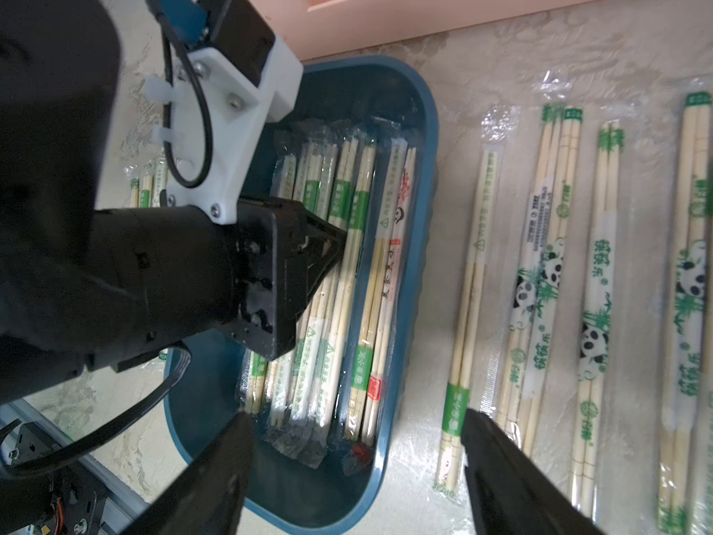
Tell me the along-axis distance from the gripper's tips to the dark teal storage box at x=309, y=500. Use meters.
0.032
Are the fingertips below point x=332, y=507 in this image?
no
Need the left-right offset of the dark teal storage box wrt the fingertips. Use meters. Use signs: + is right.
-0.028
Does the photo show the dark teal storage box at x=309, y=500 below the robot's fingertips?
yes
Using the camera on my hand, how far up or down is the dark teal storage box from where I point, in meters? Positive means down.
0.096
